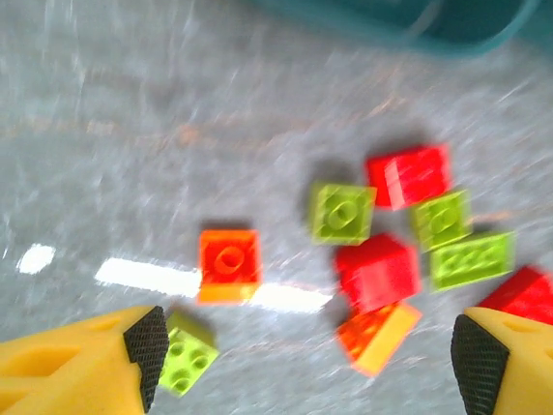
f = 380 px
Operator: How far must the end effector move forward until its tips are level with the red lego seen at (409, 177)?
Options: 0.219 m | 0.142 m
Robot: 0.142 m
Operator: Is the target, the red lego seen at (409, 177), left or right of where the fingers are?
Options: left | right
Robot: right
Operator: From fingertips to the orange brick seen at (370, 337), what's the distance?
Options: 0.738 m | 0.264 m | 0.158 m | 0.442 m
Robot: 0.158 m
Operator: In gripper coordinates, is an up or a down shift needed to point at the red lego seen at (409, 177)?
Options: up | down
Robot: down
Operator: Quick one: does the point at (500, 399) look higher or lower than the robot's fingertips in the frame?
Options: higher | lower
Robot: lower
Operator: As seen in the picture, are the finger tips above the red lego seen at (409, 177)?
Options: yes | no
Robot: no
